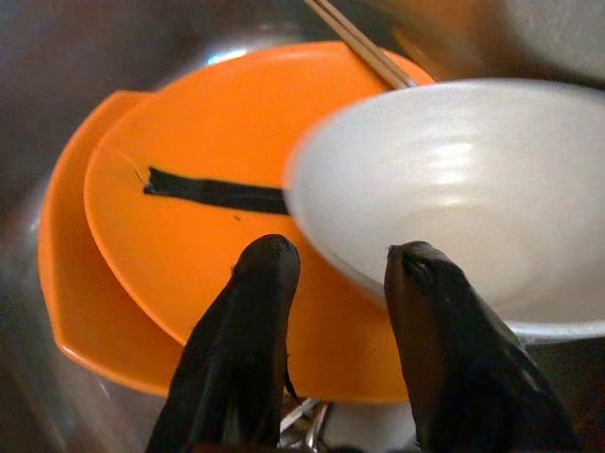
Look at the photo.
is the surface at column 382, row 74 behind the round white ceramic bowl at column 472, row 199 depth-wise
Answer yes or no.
yes

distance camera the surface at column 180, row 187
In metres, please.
0.207 m

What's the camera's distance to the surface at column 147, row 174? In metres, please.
0.209 m

